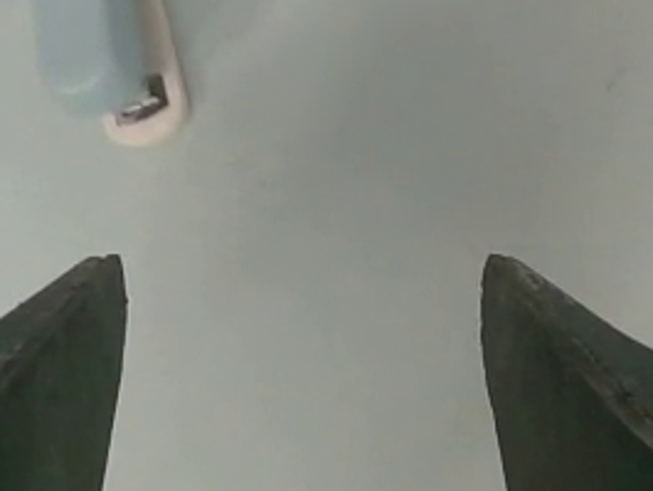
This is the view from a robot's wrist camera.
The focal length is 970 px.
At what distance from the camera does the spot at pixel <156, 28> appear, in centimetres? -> 32.6 centimetres.
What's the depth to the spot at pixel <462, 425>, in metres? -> 0.287 metres.
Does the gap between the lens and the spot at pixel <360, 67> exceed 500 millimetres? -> No.
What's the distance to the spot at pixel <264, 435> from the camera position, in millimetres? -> 303 millimetres.
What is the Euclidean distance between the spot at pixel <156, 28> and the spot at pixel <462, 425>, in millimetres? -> 165 millimetres.
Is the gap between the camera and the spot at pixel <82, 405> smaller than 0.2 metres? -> Yes.
